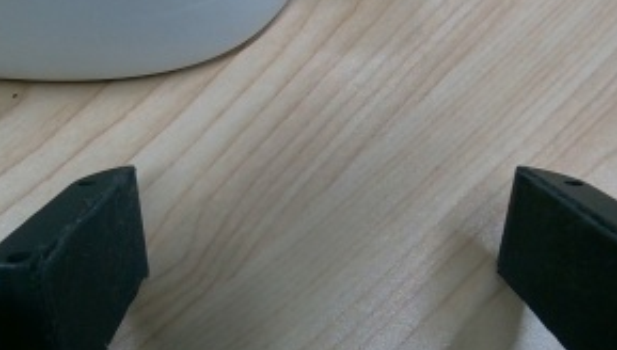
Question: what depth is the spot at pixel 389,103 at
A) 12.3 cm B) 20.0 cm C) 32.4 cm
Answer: A

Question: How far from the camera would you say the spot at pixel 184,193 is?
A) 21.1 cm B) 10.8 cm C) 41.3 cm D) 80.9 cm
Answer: B

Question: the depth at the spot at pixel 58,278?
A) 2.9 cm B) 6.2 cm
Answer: B

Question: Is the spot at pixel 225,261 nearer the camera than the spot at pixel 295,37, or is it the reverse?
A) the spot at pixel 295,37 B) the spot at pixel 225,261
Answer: B

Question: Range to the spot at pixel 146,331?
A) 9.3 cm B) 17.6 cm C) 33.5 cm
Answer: A

